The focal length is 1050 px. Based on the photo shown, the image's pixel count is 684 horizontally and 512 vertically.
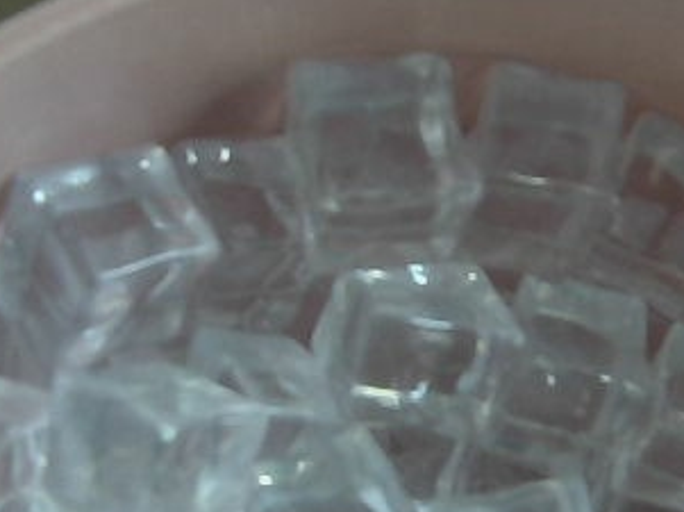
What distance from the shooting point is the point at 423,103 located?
14.6 centimetres

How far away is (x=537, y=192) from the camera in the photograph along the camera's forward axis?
151mm

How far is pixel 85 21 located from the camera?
4.32 inches

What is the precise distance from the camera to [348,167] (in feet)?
0.48

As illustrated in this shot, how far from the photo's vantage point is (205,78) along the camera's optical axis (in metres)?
0.13

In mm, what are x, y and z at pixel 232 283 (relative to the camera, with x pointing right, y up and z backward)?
(-15, -4, -148)

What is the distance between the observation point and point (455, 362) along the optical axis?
15.4 centimetres

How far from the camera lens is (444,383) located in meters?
0.15

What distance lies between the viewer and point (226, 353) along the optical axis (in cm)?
14.9

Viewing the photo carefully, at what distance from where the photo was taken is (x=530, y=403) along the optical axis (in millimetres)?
155

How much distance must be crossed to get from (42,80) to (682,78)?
3.17 inches

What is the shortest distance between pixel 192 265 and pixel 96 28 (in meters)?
0.04

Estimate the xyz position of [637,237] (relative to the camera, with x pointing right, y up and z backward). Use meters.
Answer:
(0.044, 0.003, -0.154)

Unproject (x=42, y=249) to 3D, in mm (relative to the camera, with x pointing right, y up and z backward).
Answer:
(-38, 1, -140)

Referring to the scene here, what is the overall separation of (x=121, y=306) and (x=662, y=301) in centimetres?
7.8

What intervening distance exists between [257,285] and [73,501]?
0.122 ft

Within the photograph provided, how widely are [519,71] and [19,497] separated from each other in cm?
8.7
